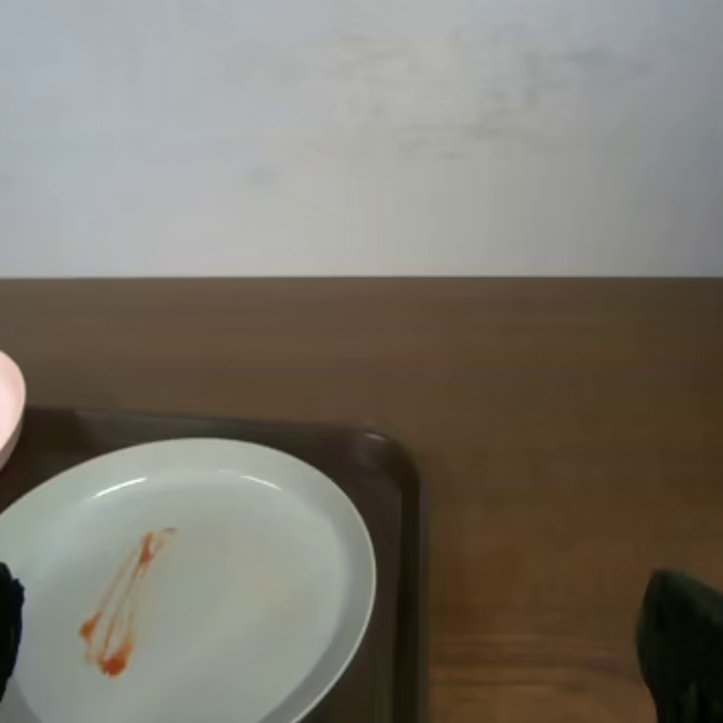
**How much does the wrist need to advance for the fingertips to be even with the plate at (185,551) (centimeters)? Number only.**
18.1

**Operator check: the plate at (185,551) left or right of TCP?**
left

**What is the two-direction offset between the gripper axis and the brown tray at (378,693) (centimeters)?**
right 2.1, then down 15.8

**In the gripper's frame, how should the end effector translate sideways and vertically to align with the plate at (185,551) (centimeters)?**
left 7.0, then down 14.9

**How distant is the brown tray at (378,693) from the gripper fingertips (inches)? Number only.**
7.6

